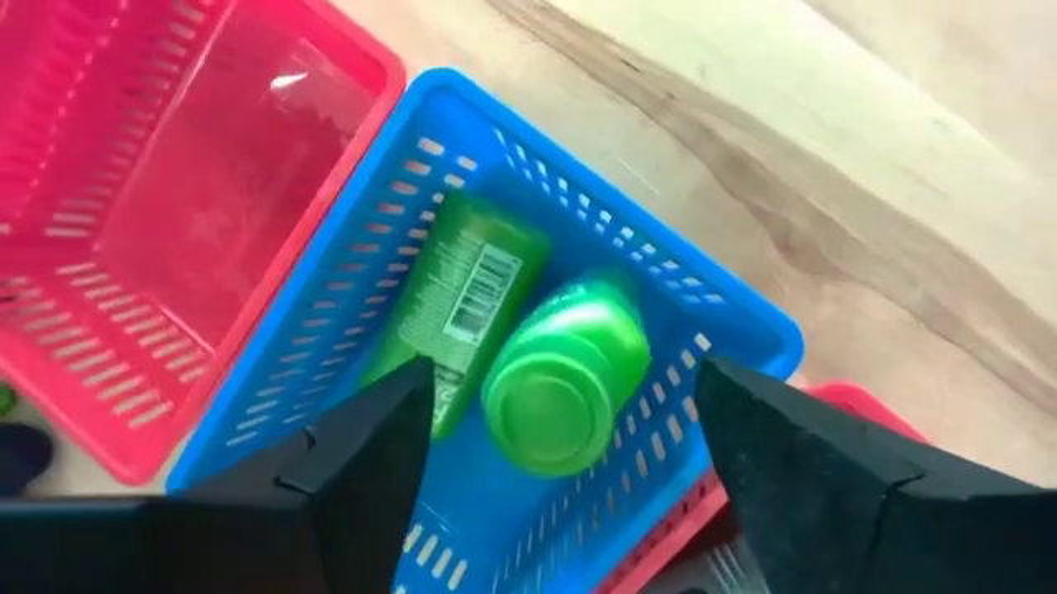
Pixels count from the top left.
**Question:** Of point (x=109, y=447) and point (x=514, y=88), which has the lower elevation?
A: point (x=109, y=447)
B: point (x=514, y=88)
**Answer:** B: point (x=514, y=88)

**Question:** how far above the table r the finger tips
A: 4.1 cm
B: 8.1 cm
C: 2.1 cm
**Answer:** B: 8.1 cm

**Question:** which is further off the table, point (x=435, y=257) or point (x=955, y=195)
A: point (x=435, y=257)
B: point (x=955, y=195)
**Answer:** A: point (x=435, y=257)

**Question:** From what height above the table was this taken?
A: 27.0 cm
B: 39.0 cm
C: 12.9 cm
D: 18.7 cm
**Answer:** D: 18.7 cm

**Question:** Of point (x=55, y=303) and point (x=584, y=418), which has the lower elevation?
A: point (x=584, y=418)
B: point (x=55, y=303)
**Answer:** B: point (x=55, y=303)

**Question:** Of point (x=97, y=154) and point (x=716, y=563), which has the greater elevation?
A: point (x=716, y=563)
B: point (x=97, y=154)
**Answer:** A: point (x=716, y=563)

